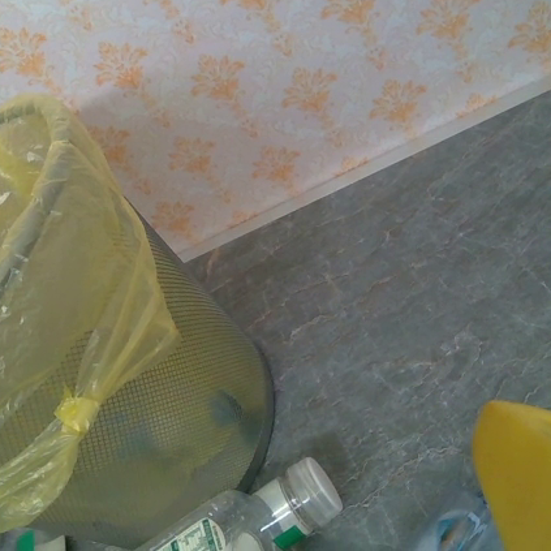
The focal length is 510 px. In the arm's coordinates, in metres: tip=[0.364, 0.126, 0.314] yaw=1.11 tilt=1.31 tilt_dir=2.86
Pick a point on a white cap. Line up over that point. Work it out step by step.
White cap: pixel (297, 499)
Spot straight below the gripper: below the picture
Error right in the picture ~ -0.104 m
Error up in the picture ~ 0.076 m
Picture right, in the arm's axes = (cos(yaw), sin(yaw)) = (cos(1.11), sin(1.11)) = (0.445, 0.896)
Picture up, in the arm's axes = (-sin(yaw), cos(yaw)) = (-0.896, 0.445)
Move = error right * picture right + error up * picture up = -0.104 * (0.445, 0.896) + 0.076 * (-0.896, 0.445) = (-0.114, -0.059) m
New position = tip + move = (0.364, 0.126) + (-0.114, -0.059) = (0.250, 0.067) m
Distance to move = sqrt((-0.114)**2 + (-0.059)**2) = 0.128 m
Already lined up (within 0.02 m)? 0.128 >= 0.02, so no
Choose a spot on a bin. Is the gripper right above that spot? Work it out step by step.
Bin: pixel (175, 409)
Spot straight below the gripper: below the picture
Error right in the picture ~ -0.139 m
Error up in the picture ~ 0.111 m
Picture right, in the arm's axes = (cos(yaw), sin(yaw)) = (cos(1.11), sin(1.11)) = (0.445, 0.896)
Picture up, in the arm's axes = (-sin(yaw), cos(yaw)) = (-0.896, 0.445)
Move = error right * picture right + error up * picture up = -0.139 * (0.445, 0.896) + 0.111 * (-0.896, 0.445) = (-0.161, -0.075) m
New position = tip + move = (0.364, 0.126) + (-0.161, -0.075) = (0.203, 0.051) m
Distance to move = sqrt((-0.161)**2 + (-0.075)**2) = 0.178 m
Lined up (within 0.02 m)? 0.178 >= 0.02, so no
